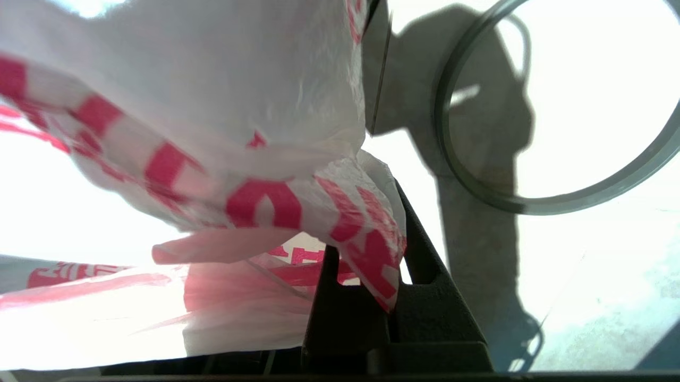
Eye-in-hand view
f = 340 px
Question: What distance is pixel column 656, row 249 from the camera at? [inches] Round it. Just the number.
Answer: 17

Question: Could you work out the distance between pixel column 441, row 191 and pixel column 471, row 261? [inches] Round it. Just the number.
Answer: 5

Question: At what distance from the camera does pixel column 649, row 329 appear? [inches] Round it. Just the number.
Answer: 20

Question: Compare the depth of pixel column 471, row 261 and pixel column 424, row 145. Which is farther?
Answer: pixel column 471, row 261

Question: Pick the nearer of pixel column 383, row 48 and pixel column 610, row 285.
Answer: pixel column 383, row 48

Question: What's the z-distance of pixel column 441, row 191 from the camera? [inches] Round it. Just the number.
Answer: 17

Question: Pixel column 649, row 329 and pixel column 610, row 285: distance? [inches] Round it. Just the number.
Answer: 5

